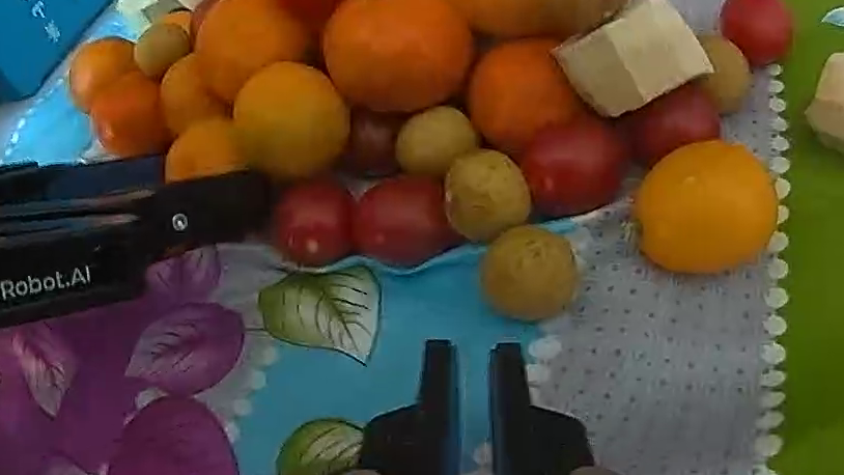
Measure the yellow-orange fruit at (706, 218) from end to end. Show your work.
Physical size ≈ 3.3 cm
Endpoints: (693, 142), (717, 274)
Size in pixels = √((717 - 693)² + (274 - 142)²) = 134 px
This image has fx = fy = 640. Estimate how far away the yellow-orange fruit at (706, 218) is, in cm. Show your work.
Distance from the camera = focal length × physical size / size in pixels = 640 × 3.3 / 134 = 15.8 cm
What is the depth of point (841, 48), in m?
0.192
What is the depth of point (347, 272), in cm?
18.7
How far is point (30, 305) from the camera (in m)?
0.112
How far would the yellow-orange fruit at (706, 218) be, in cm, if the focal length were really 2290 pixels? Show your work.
Distance from the camera = focal length × physical size / size in pixels = 2290 × 3.3 / 134 = 56.4 cm
